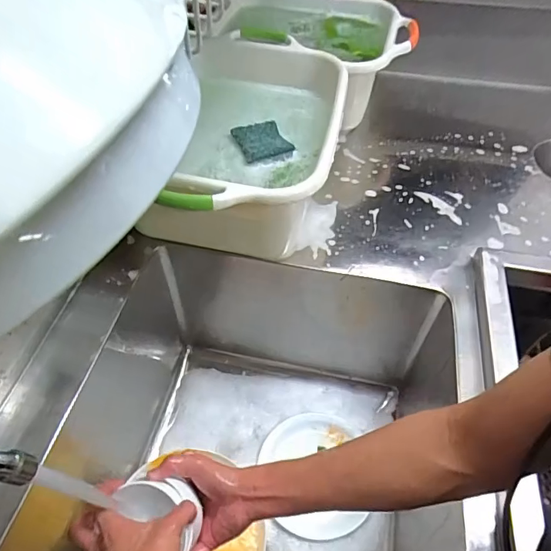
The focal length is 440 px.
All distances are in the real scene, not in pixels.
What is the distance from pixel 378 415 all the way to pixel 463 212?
0.46 metres

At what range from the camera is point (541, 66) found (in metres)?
1.09

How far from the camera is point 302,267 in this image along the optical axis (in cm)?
76.8

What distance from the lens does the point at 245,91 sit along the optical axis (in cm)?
90.0

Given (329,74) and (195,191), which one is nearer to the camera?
(195,191)

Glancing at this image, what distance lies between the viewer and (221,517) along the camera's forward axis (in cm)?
50.3

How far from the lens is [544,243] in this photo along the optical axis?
79.9 centimetres

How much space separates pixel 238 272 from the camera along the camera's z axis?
81.9cm

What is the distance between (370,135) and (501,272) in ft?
1.90

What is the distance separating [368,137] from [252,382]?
26.86 inches

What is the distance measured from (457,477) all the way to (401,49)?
31.10 inches

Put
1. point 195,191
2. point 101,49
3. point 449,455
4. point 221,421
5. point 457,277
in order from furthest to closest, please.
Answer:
point 221,421 → point 457,277 → point 195,191 → point 101,49 → point 449,455

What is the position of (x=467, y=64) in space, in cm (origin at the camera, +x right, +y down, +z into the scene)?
(47.8, -52.3, 110.1)

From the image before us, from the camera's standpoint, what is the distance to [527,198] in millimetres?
874

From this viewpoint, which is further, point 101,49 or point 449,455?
point 101,49

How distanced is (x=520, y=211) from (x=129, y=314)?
0.87 m

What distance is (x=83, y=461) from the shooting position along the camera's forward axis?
848 millimetres

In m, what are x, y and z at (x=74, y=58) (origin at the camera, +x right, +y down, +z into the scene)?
(-0.234, -0.252, 0.514)

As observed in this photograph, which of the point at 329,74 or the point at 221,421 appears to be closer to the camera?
the point at 329,74

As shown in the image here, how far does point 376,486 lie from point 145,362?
0.76 metres

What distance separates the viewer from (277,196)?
593 millimetres

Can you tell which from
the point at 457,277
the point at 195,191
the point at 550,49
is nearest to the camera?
the point at 195,191

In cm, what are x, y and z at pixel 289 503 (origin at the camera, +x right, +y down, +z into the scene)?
(1.6, 24.9, 48.4)
